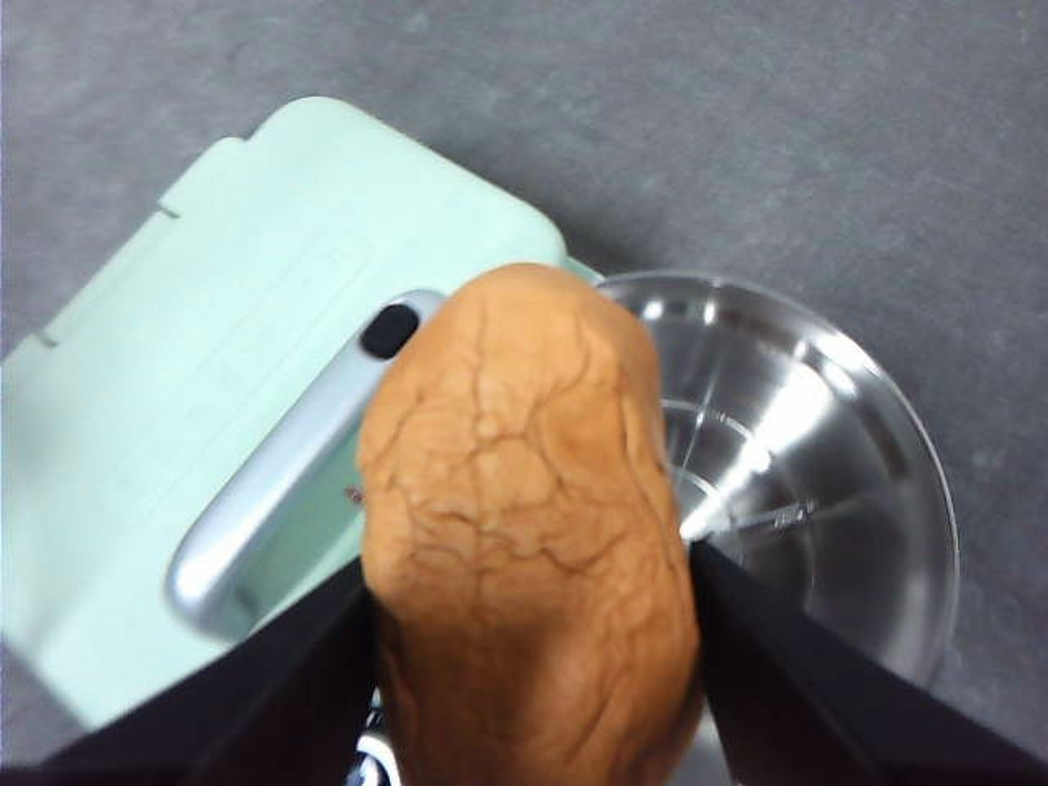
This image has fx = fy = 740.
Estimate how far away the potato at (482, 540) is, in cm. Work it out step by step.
Real size ≈ 4.6 cm
Endpoints: (362, 560), (675, 510)
Size in pixels = √((675 − 362)² + (560 − 510)²) = 317 px
Distance from the camera = focal length × real size / size in pixels = 740 × 4.6 / 317 = 10.7 cm
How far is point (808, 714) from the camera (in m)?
0.078
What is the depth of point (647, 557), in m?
0.104
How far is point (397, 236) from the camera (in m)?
0.311
